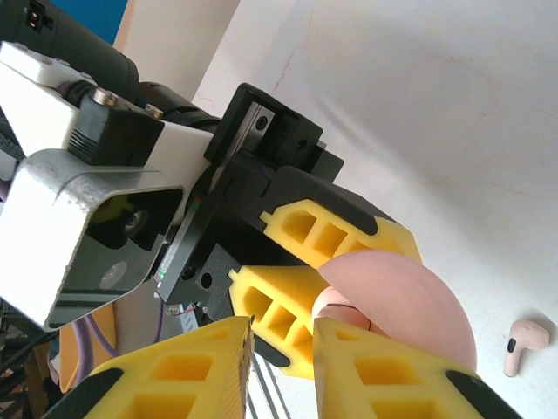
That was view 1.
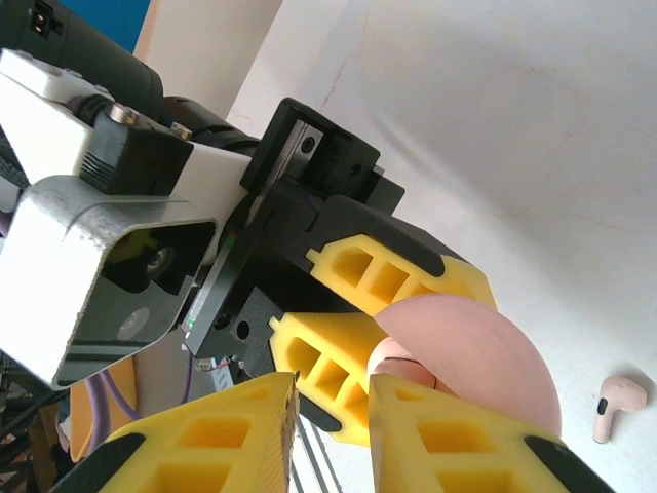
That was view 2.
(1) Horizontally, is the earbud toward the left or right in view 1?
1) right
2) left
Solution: 1) right
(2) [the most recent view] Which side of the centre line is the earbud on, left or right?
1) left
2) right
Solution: 2) right
